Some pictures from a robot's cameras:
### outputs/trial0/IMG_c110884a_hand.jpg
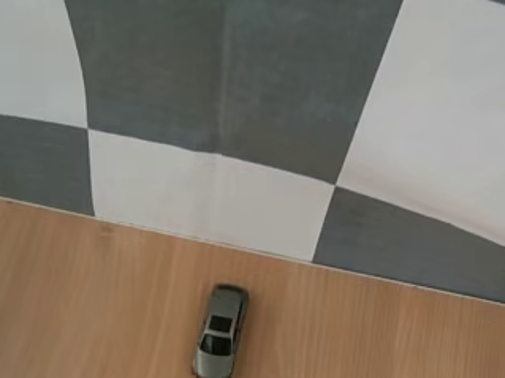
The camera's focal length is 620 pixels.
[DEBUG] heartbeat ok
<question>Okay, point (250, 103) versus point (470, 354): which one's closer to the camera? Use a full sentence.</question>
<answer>In the comparison between point (250, 103) and point (470, 354), the closer to the camera is point (250, 103).</answer>
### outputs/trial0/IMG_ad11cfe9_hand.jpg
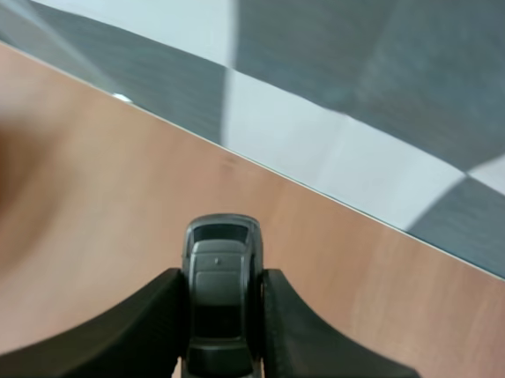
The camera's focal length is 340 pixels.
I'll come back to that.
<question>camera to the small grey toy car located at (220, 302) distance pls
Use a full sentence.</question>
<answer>The small grey toy car located at (220, 302) sits 10.4 centimeters from the camera.</answer>
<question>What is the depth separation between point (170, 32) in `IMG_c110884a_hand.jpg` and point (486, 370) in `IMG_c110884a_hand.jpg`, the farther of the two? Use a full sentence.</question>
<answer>The difference in camera distance, point (486, 370) in `IMG_c110884a_hand.jpg` minus point (170, 32) in `IMG_c110884a_hand.jpg`, is 9.9 centimeters.</answer>
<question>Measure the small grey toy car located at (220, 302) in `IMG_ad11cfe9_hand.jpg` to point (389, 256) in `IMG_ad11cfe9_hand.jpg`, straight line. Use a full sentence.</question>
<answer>The straight-line distance between the small grey toy car located at (220, 302) in `IMG_ad11cfe9_hand.jpg` and point (389, 256) in `IMG_ad11cfe9_hand.jpg` is 19.7 centimeters.</answer>
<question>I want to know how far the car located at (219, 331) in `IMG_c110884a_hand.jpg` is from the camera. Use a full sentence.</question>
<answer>From where the picture was taken, the car located at (219, 331) in `IMG_c110884a_hand.jpg` is about 39.1 centimeters away.</answer>
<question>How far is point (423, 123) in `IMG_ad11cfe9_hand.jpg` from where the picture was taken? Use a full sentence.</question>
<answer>Seen from the camera, point (423, 123) in `IMG_ad11cfe9_hand.jpg` lies at a depth of 17.6 centimeters.</answer>
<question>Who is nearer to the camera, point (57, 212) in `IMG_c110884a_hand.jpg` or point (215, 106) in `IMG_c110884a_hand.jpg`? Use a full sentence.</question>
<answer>Comparing point (57, 212) in `IMG_c110884a_hand.jpg` and point (215, 106) in `IMG_c110884a_hand.jpg`, the smaller distance from the camera belongs to point (215, 106) in `IMG_c110884a_hand.jpg`.</answer>
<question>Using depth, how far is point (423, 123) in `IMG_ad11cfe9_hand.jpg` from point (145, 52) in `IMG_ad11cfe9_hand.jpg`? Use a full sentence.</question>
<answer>As the crow flies, point (423, 123) in `IMG_ad11cfe9_hand.jpg` to point (145, 52) in `IMG_ad11cfe9_hand.jpg` is 19.4 centimeters.</answer>
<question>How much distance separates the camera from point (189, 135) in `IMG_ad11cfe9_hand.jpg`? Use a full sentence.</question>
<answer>Point (189, 135) in `IMG_ad11cfe9_hand.jpg` has a depth from the camera of 29.7 centimeters.</answer>
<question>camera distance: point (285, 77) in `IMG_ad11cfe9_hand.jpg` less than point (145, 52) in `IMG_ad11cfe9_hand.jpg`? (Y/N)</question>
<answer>Y</answer>
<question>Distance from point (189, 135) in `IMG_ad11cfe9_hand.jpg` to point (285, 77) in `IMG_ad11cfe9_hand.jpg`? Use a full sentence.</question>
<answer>The actual distance between point (285, 77) in `IMG_ad11cfe9_hand.jpg` and point (189, 135) in `IMG_ad11cfe9_hand.jpg` is close to 12.0 centimeters.</answer>
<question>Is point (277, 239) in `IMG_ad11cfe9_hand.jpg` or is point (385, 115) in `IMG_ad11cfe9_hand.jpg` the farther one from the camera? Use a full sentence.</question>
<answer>For point (277, 239) in `IMG_ad11cfe9_hand.jpg` versus point (385, 115) in `IMG_ad11cfe9_hand.jpg`, the deeper object is point (277, 239) in `IMG_ad11cfe9_hand.jpg`.</answer>
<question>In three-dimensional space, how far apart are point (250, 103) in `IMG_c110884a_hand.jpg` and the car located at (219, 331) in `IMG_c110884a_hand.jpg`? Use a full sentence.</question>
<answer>The Euclidean distance from point (250, 103) in `IMG_c110884a_hand.jpg` to the car located at (219, 331) in `IMG_c110884a_hand.jpg` measures 14.9 centimeters.</answer>
